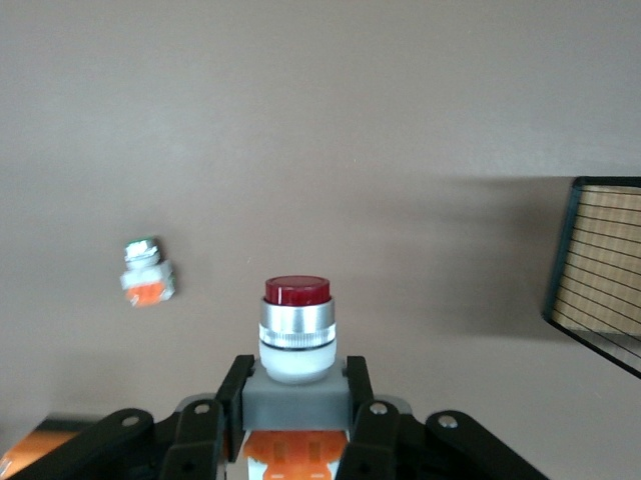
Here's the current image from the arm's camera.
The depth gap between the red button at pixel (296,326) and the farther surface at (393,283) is 278mm.
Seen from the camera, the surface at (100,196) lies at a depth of 386mm.
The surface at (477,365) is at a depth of 434mm.
